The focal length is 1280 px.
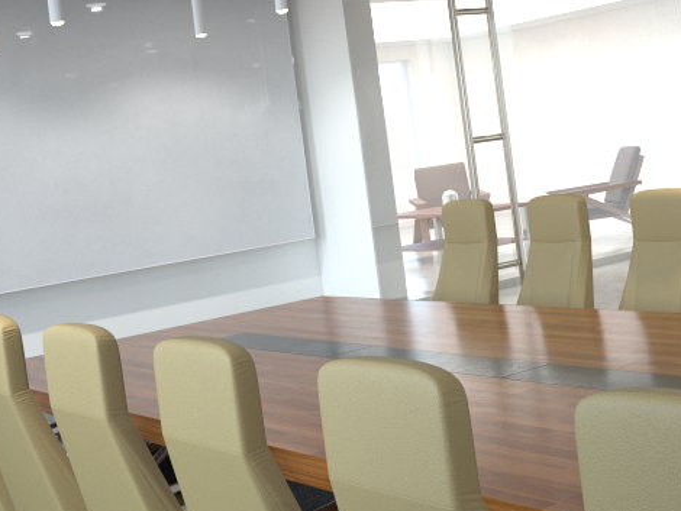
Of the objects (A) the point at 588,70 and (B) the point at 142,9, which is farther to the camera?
(B) the point at 142,9

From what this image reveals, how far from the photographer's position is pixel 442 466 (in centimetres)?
243

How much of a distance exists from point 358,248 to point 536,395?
7655 millimetres

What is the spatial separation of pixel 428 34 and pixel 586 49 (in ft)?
6.11

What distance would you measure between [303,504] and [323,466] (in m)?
2.92

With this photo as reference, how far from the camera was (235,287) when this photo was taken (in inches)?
480

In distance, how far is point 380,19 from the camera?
1118 cm

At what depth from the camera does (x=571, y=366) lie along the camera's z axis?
16.0 feet

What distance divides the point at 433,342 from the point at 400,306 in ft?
4.56

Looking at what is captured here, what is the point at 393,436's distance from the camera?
2548 millimetres

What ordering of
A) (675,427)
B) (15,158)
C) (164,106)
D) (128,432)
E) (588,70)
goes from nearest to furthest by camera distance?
1. (675,427)
2. (128,432)
3. (588,70)
4. (15,158)
5. (164,106)

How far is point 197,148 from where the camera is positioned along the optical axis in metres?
11.7

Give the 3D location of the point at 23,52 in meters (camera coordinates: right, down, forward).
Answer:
(-2.66, -1.71, 10.84)

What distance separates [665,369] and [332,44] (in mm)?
7801

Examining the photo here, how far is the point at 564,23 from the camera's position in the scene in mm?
9296

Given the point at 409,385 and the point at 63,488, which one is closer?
the point at 409,385

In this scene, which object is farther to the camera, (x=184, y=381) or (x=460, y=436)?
(x=184, y=381)

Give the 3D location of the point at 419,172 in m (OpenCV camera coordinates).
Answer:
(0.68, -0.71, 11.07)

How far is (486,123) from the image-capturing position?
1022cm

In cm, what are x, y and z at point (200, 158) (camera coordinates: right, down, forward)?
(-127, -89, 1175)

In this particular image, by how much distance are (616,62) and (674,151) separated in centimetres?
79

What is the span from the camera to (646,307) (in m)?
6.53

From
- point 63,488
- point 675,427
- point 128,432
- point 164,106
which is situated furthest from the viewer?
point 164,106
